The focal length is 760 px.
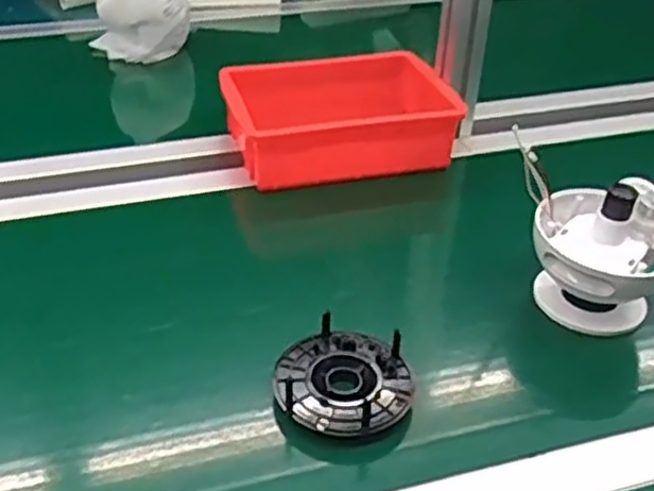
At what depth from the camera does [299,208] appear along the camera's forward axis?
820 mm

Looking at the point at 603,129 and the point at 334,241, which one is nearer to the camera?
the point at 334,241

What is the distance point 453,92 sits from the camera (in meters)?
0.825

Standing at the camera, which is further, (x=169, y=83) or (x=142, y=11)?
(x=169, y=83)

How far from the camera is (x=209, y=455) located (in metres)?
0.535

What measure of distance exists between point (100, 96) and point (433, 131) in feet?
1.823

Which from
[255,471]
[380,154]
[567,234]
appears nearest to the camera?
[255,471]

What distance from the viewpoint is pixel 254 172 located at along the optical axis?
78.7cm

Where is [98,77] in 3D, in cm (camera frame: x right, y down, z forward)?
(-33.2, -24.4, 109.4)

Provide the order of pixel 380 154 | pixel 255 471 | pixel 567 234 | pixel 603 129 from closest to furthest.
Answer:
pixel 255 471 < pixel 567 234 < pixel 380 154 < pixel 603 129

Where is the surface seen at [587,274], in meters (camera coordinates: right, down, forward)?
(0.203, 0.023, 0.598)

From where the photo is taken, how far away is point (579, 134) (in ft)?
3.496

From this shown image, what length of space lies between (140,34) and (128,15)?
4.3cm

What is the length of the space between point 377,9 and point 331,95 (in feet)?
1.664

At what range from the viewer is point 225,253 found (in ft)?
2.600

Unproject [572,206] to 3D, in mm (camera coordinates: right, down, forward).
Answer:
(214, -34, 670)

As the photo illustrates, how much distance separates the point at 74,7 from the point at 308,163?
2.110 ft

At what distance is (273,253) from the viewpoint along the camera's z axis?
2.708ft

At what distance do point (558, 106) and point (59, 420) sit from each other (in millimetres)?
791

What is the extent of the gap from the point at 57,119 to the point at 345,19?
0.501 metres

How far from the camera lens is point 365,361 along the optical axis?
22.92 inches

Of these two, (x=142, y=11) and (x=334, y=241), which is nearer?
(x=334, y=241)

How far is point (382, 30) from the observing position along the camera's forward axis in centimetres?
128.2
